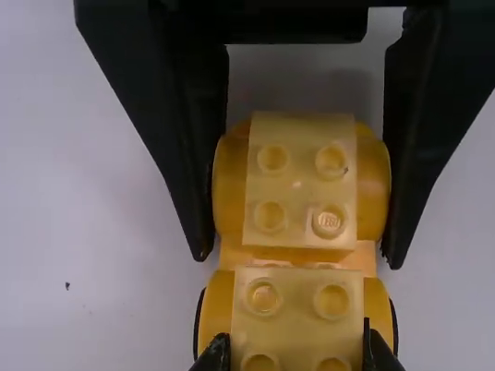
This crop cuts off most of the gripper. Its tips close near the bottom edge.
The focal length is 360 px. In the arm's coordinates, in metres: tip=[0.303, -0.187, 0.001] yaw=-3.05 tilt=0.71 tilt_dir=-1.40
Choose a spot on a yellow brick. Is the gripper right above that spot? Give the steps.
Yellow brick: at (297, 368)
Going straight down, the gripper lands at: (291, 345)
Offset right in the picture ≈ 0.004 m
Offset up in the picture ≈ 0.000 m
Picture right, in the arm's axes = (cos(yaw), sin(yaw)) = (cos(-3.05), sin(-3.05)) = (-0.996, -0.091)
Picture up, in the arm's axes = (-sin(yaw), cos(yaw)) = (0.091, -0.996)
Move = offset right × picture right + offset up × picture up = 0.004 × (-0.996, -0.091) + 0.000 × (0.091, -0.996) = (-0.004, 0.000) m
Target = tip + move = (0.303, -0.187) + (-0.004, 0.000) = (0.299, -0.187) m
Distance to move = √((-0.004)² + 0.000²) = 0.004 m
Lined up (within 0.02 m)? 0.004 < 0.02, so yes
